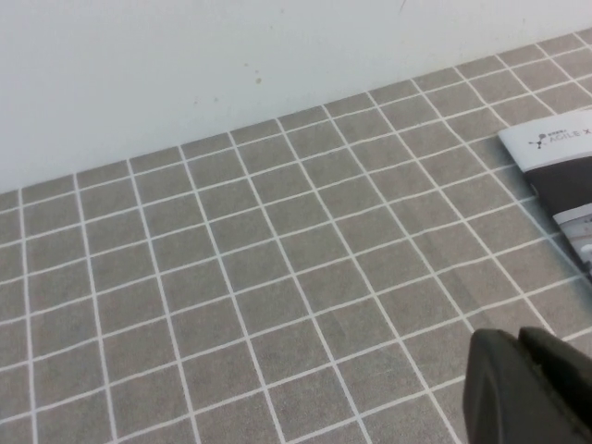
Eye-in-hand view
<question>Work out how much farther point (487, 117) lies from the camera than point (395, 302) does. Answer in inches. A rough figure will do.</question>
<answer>Roughly 6 inches</answer>
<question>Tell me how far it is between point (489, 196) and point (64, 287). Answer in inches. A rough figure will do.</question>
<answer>Roughly 15 inches</answer>
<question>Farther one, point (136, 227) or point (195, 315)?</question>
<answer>Point (136, 227)</answer>
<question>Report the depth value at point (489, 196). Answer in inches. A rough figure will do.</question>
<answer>Roughly 19 inches</answer>
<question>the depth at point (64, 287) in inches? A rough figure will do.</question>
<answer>Roughly 18 inches</answer>
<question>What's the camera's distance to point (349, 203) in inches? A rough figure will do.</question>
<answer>Roughly 20 inches</answer>
